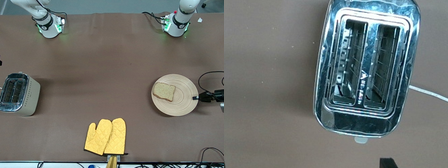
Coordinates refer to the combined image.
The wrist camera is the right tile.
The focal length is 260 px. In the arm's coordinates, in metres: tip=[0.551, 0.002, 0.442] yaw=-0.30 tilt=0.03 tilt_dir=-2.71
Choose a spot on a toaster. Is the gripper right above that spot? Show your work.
Toaster: pixel (366, 71)
Where the gripper would land: (315, 81)
Error right in the picture ≈ 0.084 m
Error up in the picture ≈ 0.017 m
Picture right, in the arm's axes = (cos(yaw), sin(yaw)) = (cos(-0.30), sin(-0.30)) = (0.955, -0.296)
Picture up, in the arm's axes = (-sin(yaw), cos(yaw)) = (0.296, 0.955)
Move = error right × picture right + error up × picture up = 0.084 × (0.955, -0.296) + 0.017 × (0.296, 0.955) = (0.085, -0.009) m
Target = tip + move = (0.551, 0.002) + (0.085, -0.009) = (0.636, -0.007) m
Length of the move = √(0.085² + (-0.009)²) = 0.085 m
Lined up (within 0.02 m)? 0.085 ≥ 0.02, so no
